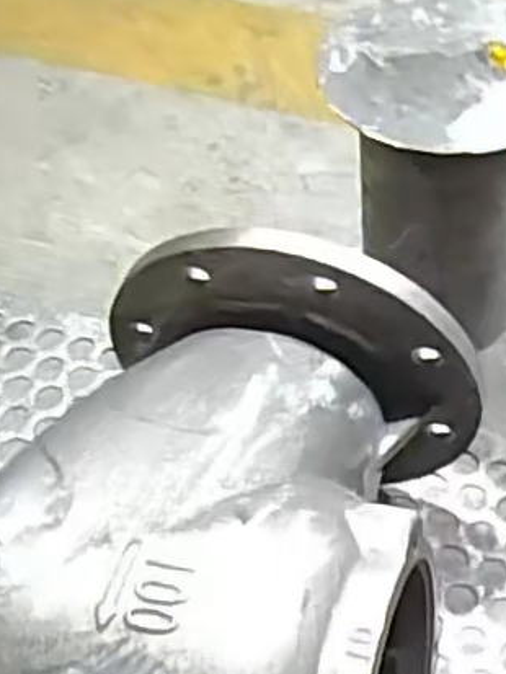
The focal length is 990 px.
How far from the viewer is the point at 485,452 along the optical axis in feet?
2.142

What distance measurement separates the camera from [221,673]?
14.29 inches

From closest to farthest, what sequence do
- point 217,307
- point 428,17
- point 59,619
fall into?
1. point 59,619
2. point 217,307
3. point 428,17

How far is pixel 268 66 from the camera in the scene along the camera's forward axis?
953 millimetres

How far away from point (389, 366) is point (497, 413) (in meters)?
0.190

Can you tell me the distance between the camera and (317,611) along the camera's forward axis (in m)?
0.377

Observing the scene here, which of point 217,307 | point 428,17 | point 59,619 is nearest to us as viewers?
point 59,619

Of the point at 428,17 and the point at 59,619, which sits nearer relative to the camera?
the point at 59,619

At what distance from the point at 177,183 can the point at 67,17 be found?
0.268 m

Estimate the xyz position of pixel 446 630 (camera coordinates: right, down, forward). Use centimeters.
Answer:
(11.7, 17.7, 58.3)

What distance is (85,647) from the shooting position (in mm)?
382

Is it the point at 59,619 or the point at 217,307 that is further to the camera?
the point at 217,307

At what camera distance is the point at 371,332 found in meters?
0.517

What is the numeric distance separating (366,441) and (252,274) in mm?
103

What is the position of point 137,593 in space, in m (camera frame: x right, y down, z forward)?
(-0.044, 0.099, 0.387)

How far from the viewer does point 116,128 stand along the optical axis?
0.883 metres

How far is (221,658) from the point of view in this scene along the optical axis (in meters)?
0.366

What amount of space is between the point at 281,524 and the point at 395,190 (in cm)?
27.4

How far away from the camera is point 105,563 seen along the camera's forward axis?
1.314ft

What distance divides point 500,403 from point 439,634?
0.181 m

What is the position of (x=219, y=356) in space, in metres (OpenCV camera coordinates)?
(-0.016, 0.010, 0.500)

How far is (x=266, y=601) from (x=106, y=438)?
0.407 ft
